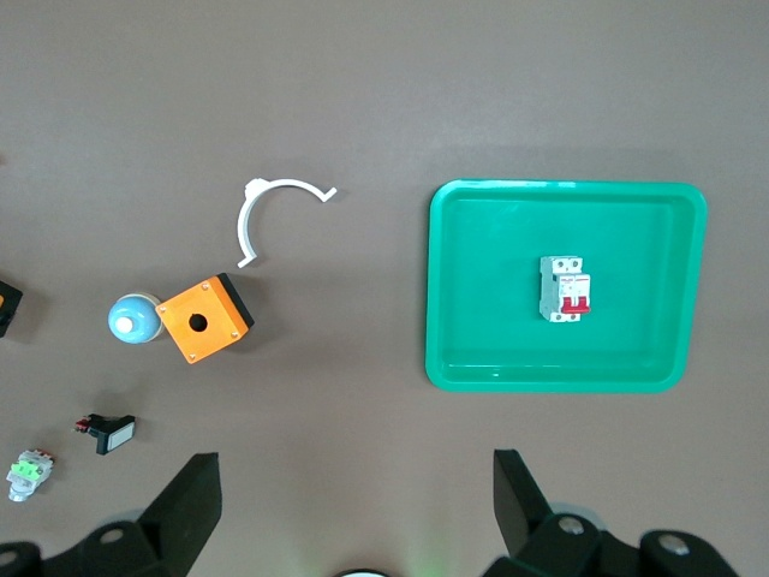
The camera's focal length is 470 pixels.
To separate the white clip from the white-grey block circuit breaker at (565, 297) by inserting the gripper between them, on which side of the white clip does it enter in the image, left or right?
Answer: right
From the camera's view, the space between the white-grey block circuit breaker and the white clip lies on which side of the white clip, left or right?
Answer: right
Would a positive result for the width of the green tray at (637, 233) minus the width of the white-grey block circuit breaker indicate a calculation mistake?
Answer: no
Standing equally far from each, which of the white-grey block circuit breaker or the green tray at (637, 233) would call for the shorter focal length to fill the shot?
Answer: the green tray
Which way does the green tray at (637, 233) travel if it's shoved outward, away from the photo's middle, left or right?
Answer: right
